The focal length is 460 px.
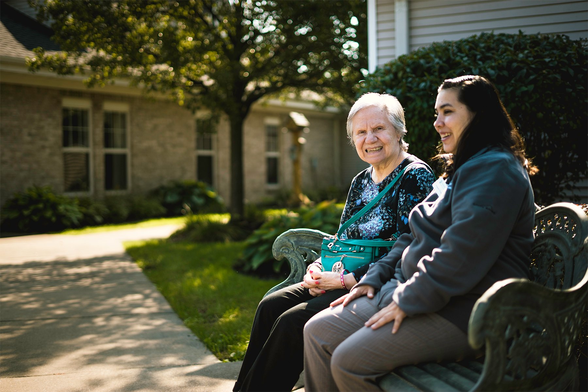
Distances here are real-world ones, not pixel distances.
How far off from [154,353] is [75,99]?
33.8 feet

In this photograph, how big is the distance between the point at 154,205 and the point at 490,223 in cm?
1206

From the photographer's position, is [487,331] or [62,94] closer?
[487,331]

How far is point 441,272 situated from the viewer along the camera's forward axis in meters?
1.74

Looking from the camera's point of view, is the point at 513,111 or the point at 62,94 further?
the point at 62,94

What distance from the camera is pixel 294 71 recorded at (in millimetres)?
9352

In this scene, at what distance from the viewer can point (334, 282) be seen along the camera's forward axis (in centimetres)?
241

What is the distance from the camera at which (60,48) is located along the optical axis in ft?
38.9

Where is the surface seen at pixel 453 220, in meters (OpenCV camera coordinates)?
(0.62, 0.09, 1.78)

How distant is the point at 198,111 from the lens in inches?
582

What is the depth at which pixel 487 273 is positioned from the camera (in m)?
1.77

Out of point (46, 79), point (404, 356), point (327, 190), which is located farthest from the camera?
point (327, 190)

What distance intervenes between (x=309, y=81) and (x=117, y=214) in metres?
6.09

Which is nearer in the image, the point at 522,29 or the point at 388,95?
the point at 388,95

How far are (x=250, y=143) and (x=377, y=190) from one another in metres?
14.4

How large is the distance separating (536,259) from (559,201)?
367cm

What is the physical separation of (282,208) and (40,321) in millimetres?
10872

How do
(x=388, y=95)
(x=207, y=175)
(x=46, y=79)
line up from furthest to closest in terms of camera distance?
(x=207, y=175)
(x=46, y=79)
(x=388, y=95)

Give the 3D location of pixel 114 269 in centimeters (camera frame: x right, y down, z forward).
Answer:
(-262, 108, 671)

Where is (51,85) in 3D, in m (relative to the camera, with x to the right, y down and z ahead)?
(-5.96, -2.73, 11.30)

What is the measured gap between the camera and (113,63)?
808cm

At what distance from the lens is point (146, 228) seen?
36.3 feet

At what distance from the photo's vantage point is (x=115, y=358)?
3426mm
